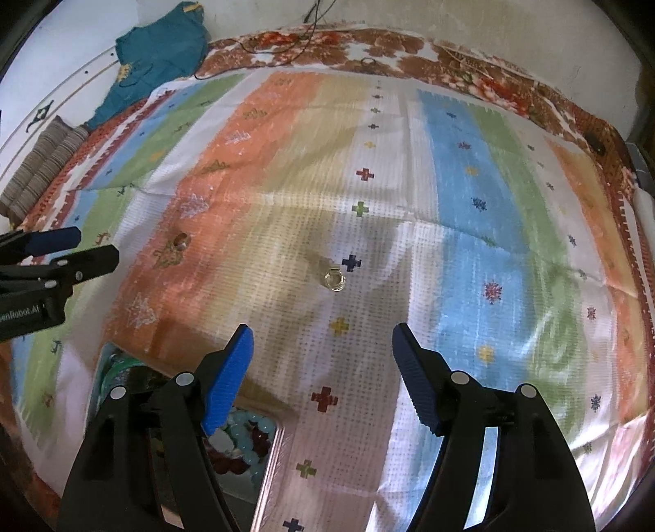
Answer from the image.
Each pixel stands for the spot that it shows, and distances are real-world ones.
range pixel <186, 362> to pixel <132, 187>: 26.9 cm
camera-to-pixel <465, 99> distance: 40.5 cm
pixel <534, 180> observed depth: 28.7 cm
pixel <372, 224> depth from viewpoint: 23.3 cm
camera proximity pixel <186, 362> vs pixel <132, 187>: Pixel <186, 362>
